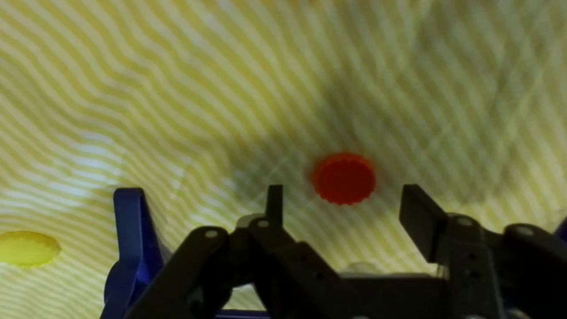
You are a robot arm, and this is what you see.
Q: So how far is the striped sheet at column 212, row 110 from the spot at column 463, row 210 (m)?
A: about 0.139 meters
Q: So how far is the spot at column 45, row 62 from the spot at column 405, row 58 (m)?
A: about 0.146 meters
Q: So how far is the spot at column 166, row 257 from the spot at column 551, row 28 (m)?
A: about 0.220 meters
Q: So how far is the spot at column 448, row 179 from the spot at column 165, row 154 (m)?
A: about 0.141 meters
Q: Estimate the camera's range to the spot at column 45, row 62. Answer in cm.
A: about 13.2 centimeters
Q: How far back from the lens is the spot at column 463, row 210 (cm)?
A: about 17.4 centimeters
